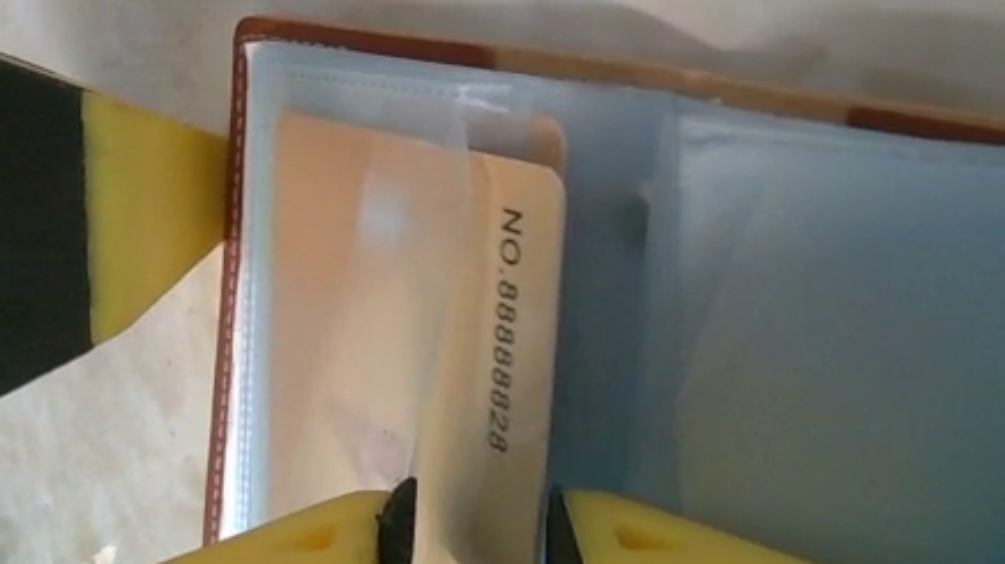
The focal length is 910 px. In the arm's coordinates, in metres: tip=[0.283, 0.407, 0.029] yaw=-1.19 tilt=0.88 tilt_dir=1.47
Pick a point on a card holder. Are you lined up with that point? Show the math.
Card holder: pixel (937, 392)
Where the gripper would land if lowered straight down: (526, 515)
Offset right in the picture ≈ 0.038 m
Offset up in the picture ≈ 0.020 m
Picture right, in the arm's axes = (cos(yaw), sin(yaw)) = (cos(-1.19), sin(-1.19)) = (0.372, -0.928)
Picture up, in the arm's axes = (-sin(yaw), cos(yaw)) = (0.928, 0.372)
Move = offset right × picture right + offset up × picture up = 0.038 × (0.372, -0.928) + 0.020 × (0.928, 0.372) = (0.033, -0.028) m
Target = tip + move = (0.283, 0.407) + (0.033, -0.028) = (0.316, 0.379) m
Distance to move = √(0.033² + (-0.028)²) = 0.043 m
Lined up (within 0.02 m)? 0.043 ≥ 0.02, so no
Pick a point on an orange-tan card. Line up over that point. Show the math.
Orange-tan card: pixel (508, 300)
Where the gripper would land if lowered straight down: (526, 515)
Offset right in the picture ≈ -0.004 m
Offset up in the picture ≈ 0.023 m
Picture right, in the arm's axes = (cos(yaw), sin(yaw)) = (cos(-1.19), sin(-1.19)) = (0.372, -0.928)
Picture up, in the arm's axes = (-sin(yaw), cos(yaw)) = (0.928, 0.372)
Move = offset right × picture right + offset up × picture up = -0.004 × (0.372, -0.928) + 0.023 × (0.928, 0.372) = (0.020, 0.012) m
Target = tip + move = (0.283, 0.407) + (0.020, 0.012) = (0.303, 0.419) m
Distance to move = √(0.020² + 0.012²) = 0.023 m
Lined up to begin with (within 0.02 m)? 0.023 ≥ 0.02, so no
